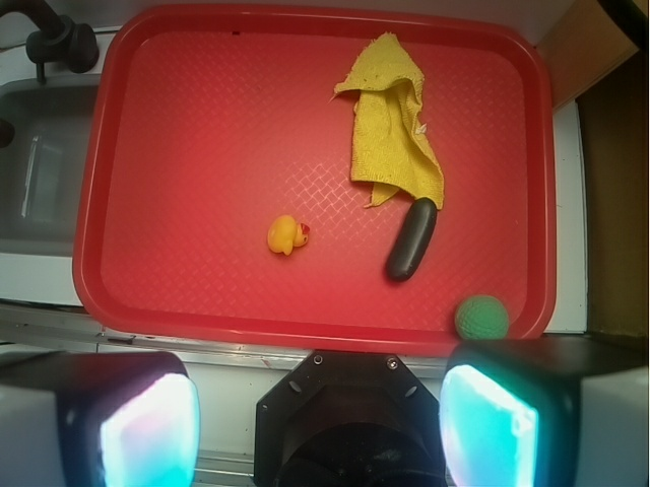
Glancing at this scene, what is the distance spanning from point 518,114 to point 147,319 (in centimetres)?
37.6

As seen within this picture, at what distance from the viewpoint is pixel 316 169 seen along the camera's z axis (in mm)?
295

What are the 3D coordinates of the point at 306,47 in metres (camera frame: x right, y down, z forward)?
(-0.002, -0.188, 0.306)

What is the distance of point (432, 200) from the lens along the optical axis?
271mm

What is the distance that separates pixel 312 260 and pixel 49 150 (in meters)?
0.27

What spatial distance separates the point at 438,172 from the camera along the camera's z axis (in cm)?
28.1

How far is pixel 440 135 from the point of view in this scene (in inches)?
11.66

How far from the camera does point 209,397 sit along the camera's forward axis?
0.920 feet

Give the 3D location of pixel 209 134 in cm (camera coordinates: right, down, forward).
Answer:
(-8.9, -10.3, 29.9)

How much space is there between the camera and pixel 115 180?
296 mm

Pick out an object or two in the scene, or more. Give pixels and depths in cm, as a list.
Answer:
- plastic pickle (411, 238): 27.0 cm
- toy (287, 235): 26.6 cm
- ball (479, 318): 25.8 cm
- red tray (183, 152): 29.7 cm
- yellow cloth (391, 126): 29.0 cm

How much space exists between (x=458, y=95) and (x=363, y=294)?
20.2cm

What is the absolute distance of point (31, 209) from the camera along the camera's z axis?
0.30 meters

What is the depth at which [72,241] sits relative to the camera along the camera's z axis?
11.61 inches

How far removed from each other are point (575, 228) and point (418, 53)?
0.713 ft
